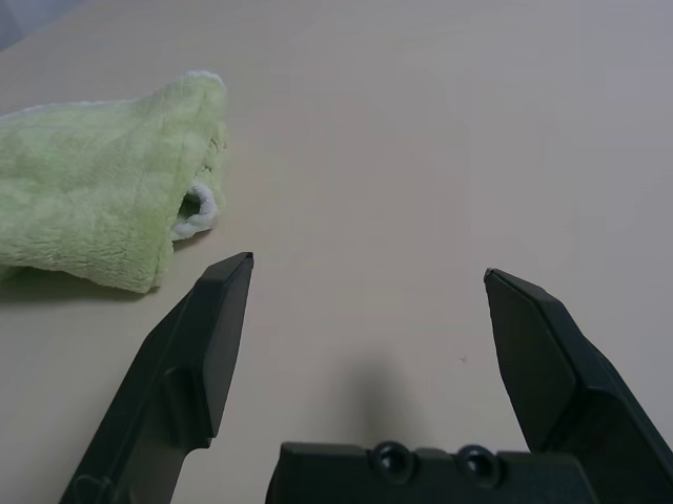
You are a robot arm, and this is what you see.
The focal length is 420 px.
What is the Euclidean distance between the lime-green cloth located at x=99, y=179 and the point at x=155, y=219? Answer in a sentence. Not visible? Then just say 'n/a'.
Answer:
Measured in 3D, the distance from the lime-green cloth located at x=99, y=179 to the point at x=155, y=219 is 3.7cm.
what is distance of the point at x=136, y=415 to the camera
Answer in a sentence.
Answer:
From where the picture was taken, the point at x=136, y=415 is about 6.8cm away.
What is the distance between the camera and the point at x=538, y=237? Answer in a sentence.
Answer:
The point at x=538, y=237 has a depth from the camera of 19.6cm.
